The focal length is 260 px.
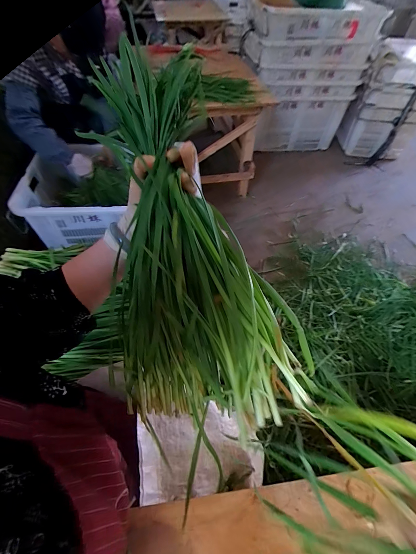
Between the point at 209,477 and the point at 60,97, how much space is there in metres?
1.252

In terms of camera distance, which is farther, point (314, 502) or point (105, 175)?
point (105, 175)

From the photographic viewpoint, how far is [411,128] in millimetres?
1786

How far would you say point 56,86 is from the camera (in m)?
0.903

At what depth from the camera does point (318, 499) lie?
350 mm

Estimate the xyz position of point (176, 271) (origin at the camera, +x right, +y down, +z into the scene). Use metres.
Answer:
(-0.031, -0.005, 0.263)

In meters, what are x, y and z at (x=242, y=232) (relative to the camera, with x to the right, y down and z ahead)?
(0.184, -0.240, 1.421)

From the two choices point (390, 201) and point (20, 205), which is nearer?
point (20, 205)

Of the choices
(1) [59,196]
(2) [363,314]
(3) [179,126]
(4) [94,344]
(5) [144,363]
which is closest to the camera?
(5) [144,363]

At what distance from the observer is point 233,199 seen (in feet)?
5.102

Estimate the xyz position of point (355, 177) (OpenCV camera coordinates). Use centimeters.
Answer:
(106.5, -71.6, 189.8)

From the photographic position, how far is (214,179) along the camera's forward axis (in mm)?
1446

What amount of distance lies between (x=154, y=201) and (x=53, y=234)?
35.05 inches

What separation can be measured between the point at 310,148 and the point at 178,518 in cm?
224.9

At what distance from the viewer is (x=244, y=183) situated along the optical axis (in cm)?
152.7

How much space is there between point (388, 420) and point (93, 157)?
128.1 centimetres

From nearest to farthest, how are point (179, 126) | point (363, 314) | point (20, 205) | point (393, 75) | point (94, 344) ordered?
point (179, 126) → point (94, 344) → point (20, 205) → point (363, 314) → point (393, 75)

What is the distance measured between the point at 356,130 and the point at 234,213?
1176 millimetres

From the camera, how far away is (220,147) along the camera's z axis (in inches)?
50.90

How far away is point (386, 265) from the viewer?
1.303 metres

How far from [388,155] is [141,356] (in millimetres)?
2382

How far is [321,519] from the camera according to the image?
33.3cm

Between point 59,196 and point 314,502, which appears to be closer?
point 314,502
